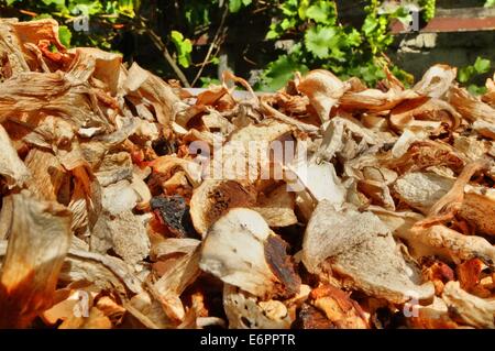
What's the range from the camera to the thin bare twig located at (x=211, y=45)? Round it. Approximately 1.5 metres
